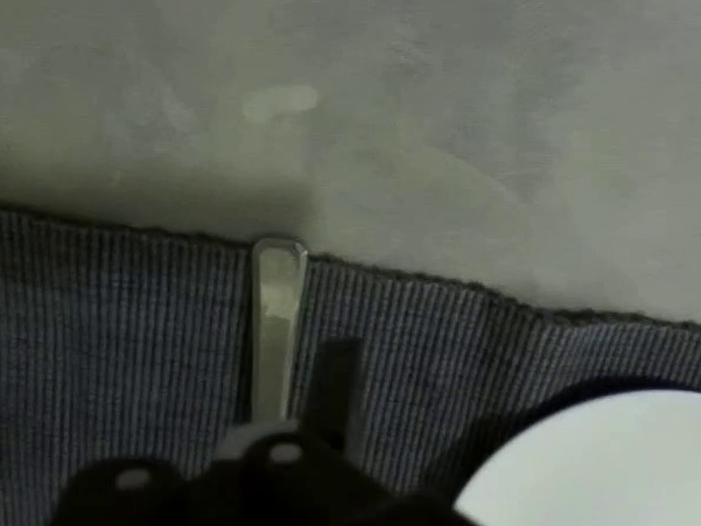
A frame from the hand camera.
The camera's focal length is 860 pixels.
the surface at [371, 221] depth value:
0.261 metres
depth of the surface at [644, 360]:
0.268 metres
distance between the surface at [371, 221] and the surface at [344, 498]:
0.162 metres
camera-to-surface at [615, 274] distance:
0.260 metres
